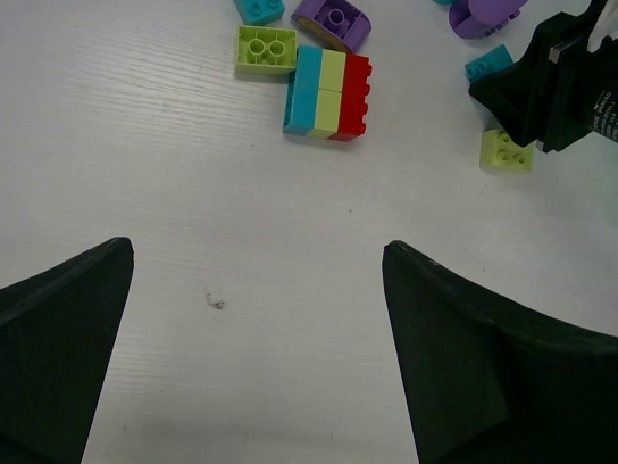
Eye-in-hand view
the yellow-green brick located at x=334, y=60 distance from fingertips (metres)	0.236
the purple brick located at x=324, y=14 forward separation from the gripper tips along the tool axis (metres)	0.263
distance, fingertips to the small teal brick located at x=258, y=2 (metres)	0.263
the purple brick located at x=324, y=14 left or right of hand	right
